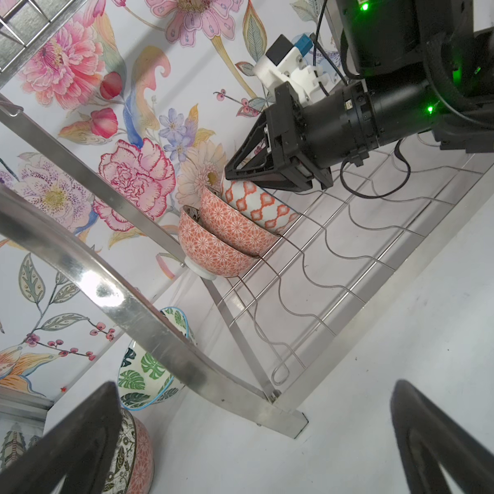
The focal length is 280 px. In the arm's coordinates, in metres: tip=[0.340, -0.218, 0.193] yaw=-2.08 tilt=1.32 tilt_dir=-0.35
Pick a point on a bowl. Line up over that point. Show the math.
Bowl: at (236, 230)
Spot straight below the gripper: (395, 475)
Offset right in the picture ≈ -0.076 m
Offset up in the picture ≈ 0.200 m
Picture right, in the arm's axes = (cos(yaw), sin(yaw)) = (cos(-2.08), sin(-2.08)) = (-0.487, -0.873)
Picture up, in the arm's axes = (-sin(yaw), cos(yaw)) = (0.873, -0.487)
Move = offset right × picture right + offset up × picture up = -0.076 × (-0.487, -0.873) + 0.200 × (0.873, -0.487) = (0.212, -0.031) m
Target = tip + move = (0.340, -0.218) + (0.212, -0.031) = (0.552, -0.249) m
Distance to move = √(0.212² + (-0.031)²) = 0.214 m
Lined up to begin with (within 0.02 m)? 0.214 ≥ 0.02, so no
